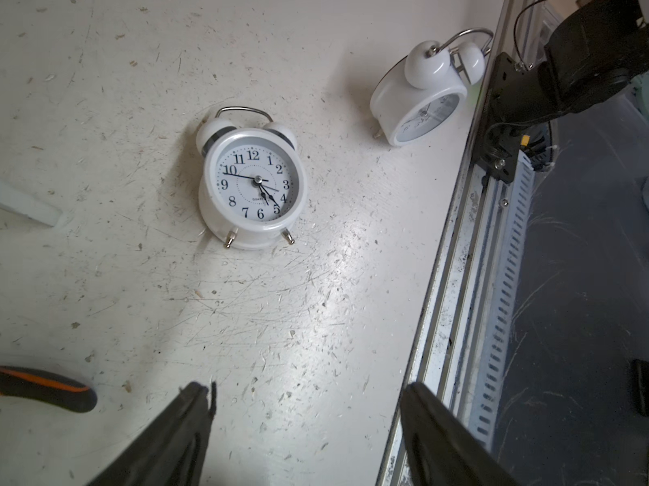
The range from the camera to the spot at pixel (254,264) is 9.3 inches.
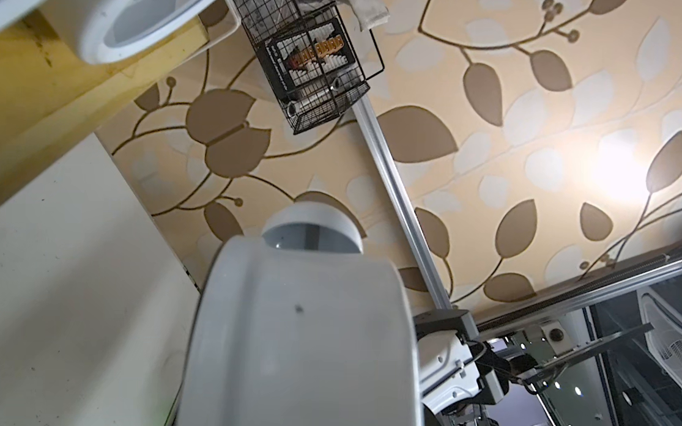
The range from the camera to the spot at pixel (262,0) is 19.3 inches.
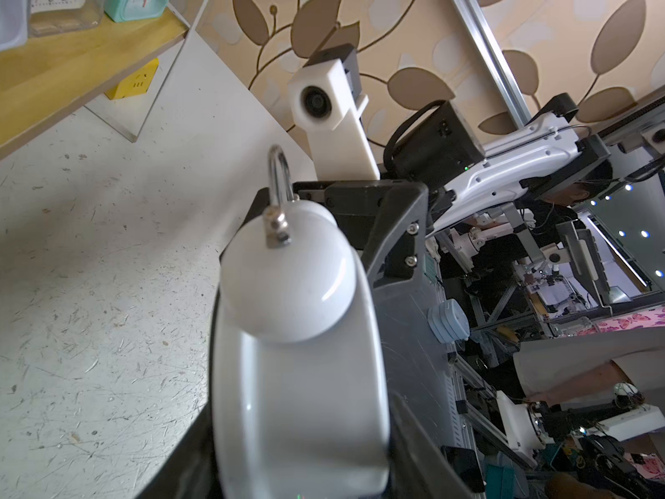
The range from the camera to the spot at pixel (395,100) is 26.7 inches.
